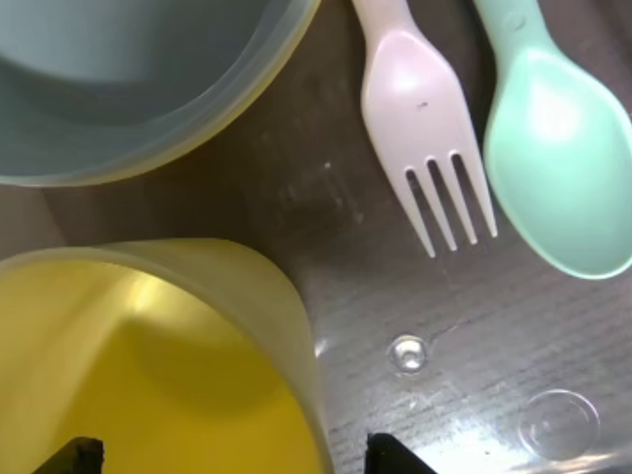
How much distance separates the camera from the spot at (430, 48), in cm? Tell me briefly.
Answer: The camera sees the spot at (430, 48) at a depth of 16 centimetres.
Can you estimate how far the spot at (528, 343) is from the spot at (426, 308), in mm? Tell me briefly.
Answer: distance from the spot at (426, 308) to the spot at (528, 343) is roughly 28 millimetres
